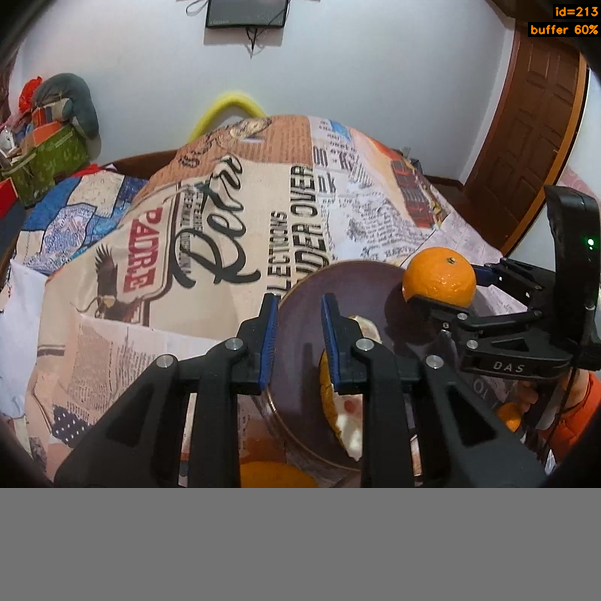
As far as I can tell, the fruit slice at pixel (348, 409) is 121 mm from the camera.
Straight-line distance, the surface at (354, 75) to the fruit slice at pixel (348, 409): 1505 mm.
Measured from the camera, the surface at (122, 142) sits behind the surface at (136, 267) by 797 mm.
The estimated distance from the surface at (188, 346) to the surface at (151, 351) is 32 mm.
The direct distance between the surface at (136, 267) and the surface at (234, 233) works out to 130 mm.
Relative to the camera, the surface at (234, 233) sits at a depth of 284 mm.
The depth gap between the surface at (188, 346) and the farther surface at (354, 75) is 948 mm.
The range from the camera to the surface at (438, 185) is 1863 mm.
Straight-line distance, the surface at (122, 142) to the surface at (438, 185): 2537 mm.
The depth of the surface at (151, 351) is 135 mm.
